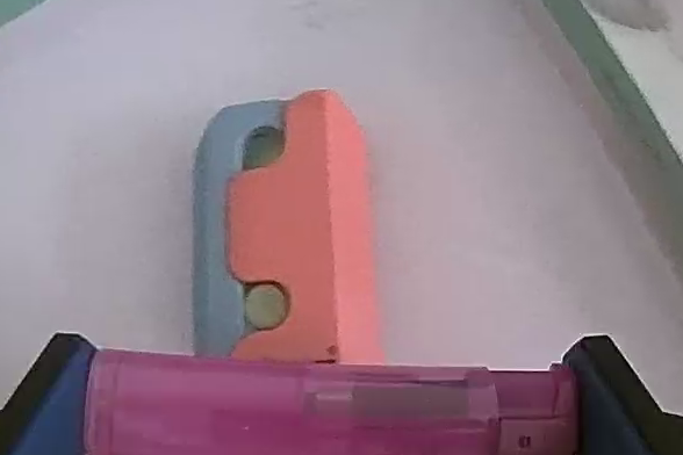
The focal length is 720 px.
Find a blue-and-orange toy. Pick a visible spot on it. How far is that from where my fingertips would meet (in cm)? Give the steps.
Where the fingertips would meet: at (328, 344), depth ≈ 12.9 cm
Blue-and-orange toy: at (281, 171), depth ≈ 16.2 cm
Forward = object depth - fingertip depth = 16.2 - 12.9 = 3.3 cm
Right of the fingertips ≈ -1.0 cm
Down from the fingertips ≈ -3.1 cm
Straight-line distance = √(forward² + right² + down²) = √(3.3² + (-1.0)² + (-3.1)²) = 4.6 cm
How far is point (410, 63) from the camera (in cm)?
18.7
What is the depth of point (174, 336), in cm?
17.5
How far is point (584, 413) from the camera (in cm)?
9.7
